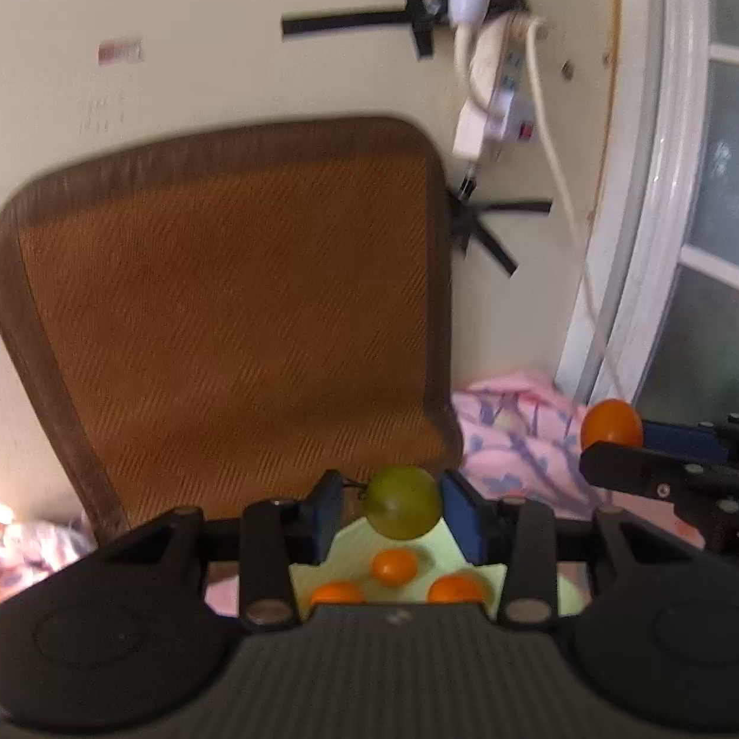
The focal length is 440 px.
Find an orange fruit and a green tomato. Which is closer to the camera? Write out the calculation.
Orange fruit: pixel (392, 567), depth ≈ 30.0 cm
Green tomato: pixel (402, 503), depth ≈ 14.2 cm
Compare the depths: 14.2 < 30.0
Closer: green tomato
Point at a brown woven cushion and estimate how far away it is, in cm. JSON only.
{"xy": [222, 317], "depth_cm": 30.6}
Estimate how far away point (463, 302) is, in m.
0.460
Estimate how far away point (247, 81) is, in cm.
24.3
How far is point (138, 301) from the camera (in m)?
0.263
